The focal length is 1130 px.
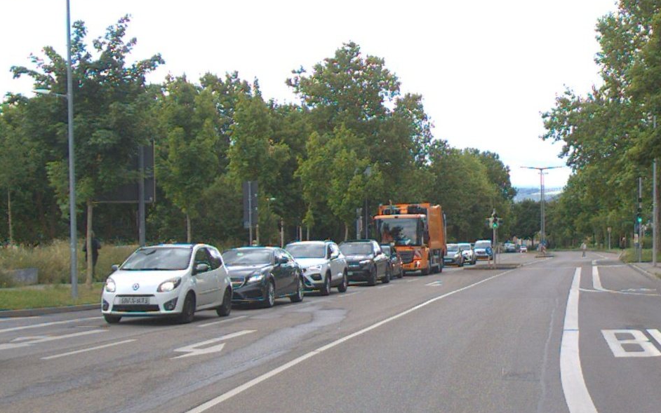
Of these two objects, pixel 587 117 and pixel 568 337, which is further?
pixel 587 117

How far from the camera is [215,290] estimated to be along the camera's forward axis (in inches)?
906

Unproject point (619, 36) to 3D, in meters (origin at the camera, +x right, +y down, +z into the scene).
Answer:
(18.50, -10.43, 71.42)

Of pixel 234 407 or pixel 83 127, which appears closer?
pixel 234 407

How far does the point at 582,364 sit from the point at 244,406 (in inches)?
183

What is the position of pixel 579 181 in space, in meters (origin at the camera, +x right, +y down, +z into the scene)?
(16.48, -1.63, 73.84)

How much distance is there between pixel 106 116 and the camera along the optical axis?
3151cm

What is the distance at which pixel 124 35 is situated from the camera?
31.4 m

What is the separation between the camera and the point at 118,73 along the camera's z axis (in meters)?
31.7

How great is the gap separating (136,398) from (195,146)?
28.1m

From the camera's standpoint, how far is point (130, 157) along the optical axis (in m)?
31.7

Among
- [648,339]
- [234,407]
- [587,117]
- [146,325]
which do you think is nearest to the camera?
[234,407]

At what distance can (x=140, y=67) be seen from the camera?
3201 centimetres

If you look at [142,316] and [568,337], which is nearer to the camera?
[568,337]

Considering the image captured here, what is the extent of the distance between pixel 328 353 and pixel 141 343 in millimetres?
3442

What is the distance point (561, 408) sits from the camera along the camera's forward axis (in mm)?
9826

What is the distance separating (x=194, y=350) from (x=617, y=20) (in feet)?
205

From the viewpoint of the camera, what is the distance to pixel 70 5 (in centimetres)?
2930

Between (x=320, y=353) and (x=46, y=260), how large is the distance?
28.4 meters

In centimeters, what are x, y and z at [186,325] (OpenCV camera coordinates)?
(-250, 198, 2010)

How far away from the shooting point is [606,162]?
69691 millimetres

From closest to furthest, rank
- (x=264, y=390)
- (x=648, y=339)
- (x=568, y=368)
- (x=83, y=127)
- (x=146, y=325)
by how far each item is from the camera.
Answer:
(x=264, y=390)
(x=568, y=368)
(x=648, y=339)
(x=146, y=325)
(x=83, y=127)

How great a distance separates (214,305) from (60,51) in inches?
490
